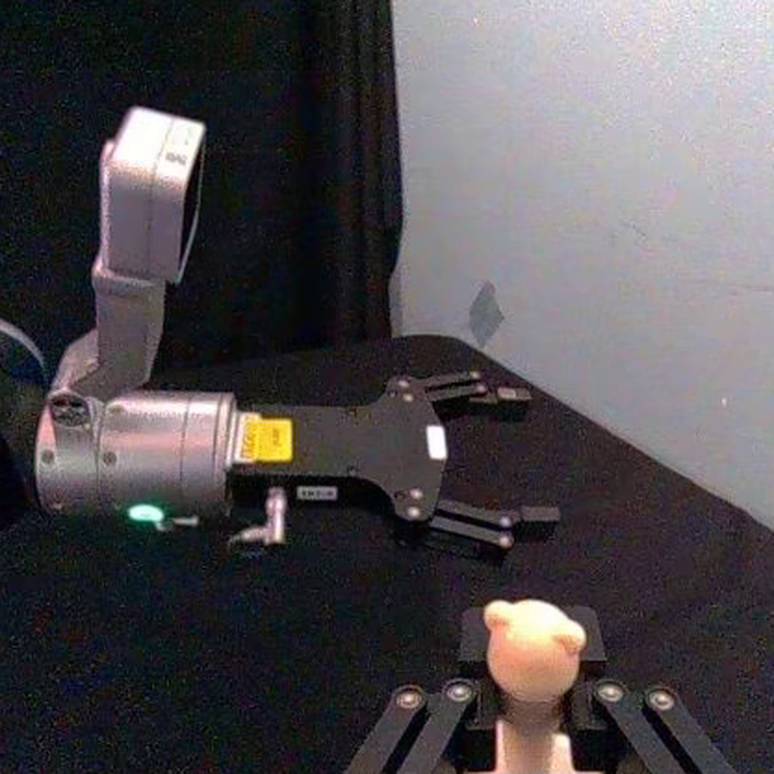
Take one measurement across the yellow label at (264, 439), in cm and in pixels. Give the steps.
Physical span ≈ 2.2 cm
Endpoints: (242, 439), (292, 439)
Apparent span = 292 - 242 = 50 px
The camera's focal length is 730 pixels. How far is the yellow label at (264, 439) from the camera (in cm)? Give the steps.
Distance from the camera = focal length * physical span / apparent span = 730 * 2.2 / 50 = 32.1 cm
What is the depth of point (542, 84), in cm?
66.3
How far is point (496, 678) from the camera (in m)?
0.139
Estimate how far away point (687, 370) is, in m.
0.582
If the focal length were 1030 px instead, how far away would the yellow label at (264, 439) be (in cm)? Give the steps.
Distance from the camera = focal length * physical span / apparent span = 1030 * 2.2 / 50 = 45.3 cm
